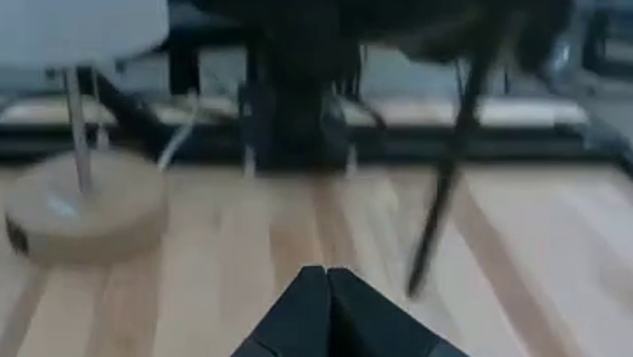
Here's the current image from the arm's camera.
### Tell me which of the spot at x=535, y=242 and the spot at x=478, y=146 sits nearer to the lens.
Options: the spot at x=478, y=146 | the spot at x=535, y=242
the spot at x=535, y=242

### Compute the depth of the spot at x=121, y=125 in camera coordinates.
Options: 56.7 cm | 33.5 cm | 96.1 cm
56.7 cm

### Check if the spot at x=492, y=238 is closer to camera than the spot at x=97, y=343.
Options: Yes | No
No

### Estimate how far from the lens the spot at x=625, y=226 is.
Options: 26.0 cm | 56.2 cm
56.2 cm

